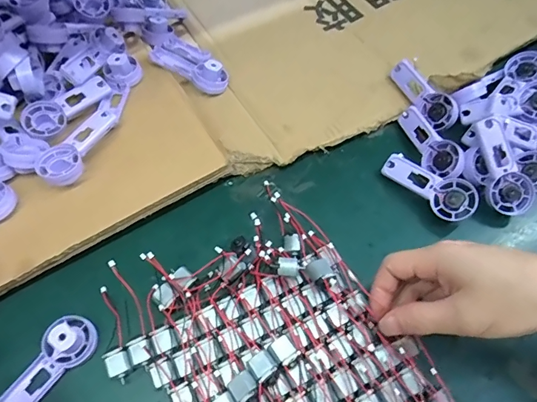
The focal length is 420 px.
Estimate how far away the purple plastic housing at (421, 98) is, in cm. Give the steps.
Opposite edges: (398, 62), (453, 125)
Physical size ≈ 9.0 cm
Size in pixels = sqrt((453 - 398)^2 + (125 - 62)^2) = 84 px
Distance = focal length * physical size / size in pixels = 420 * 9.0 / 84 = 45.0 cm
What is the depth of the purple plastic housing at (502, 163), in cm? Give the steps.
Opposite edges: (474, 125), (522, 214)
Physical size ≈ 9.4 cm
Size in pixels = sqrt((522 - 474)^2 + (214 - 125)^2) = 101 px
Distance = focal length * physical size / size in pixels = 420 * 9.4 / 101 = 39.1 cm
